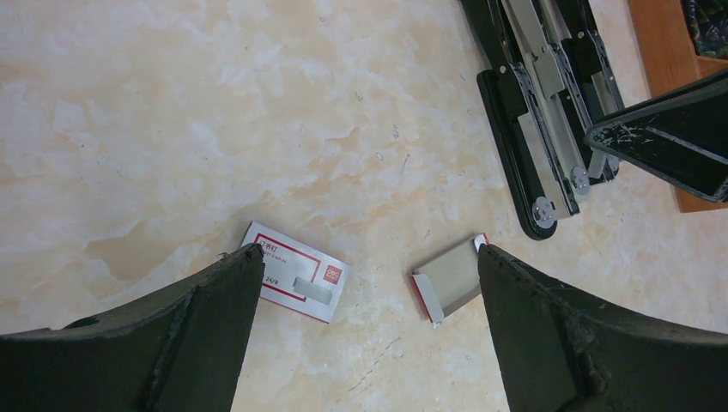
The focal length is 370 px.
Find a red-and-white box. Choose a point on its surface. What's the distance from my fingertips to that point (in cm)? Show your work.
Where the fingertips would meet: pixel (370, 254), depth ≈ 14.9 cm
Red-and-white box: pixel (304, 275), depth ≈ 22.5 cm
Ahead = object depth - fingertip depth = 22.5 - 14.9 = 7.6 cm
Right of the fingertips ≈ -4.0 cm
Down from the fingertips ≈ 2.2 cm
Distance = √(ahead² + right² + down²) = √(7.6² + (-4.0)² + 2.2²) = 8.9 cm
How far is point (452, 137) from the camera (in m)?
0.307
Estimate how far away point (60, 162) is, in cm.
19.1
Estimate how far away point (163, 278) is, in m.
0.203
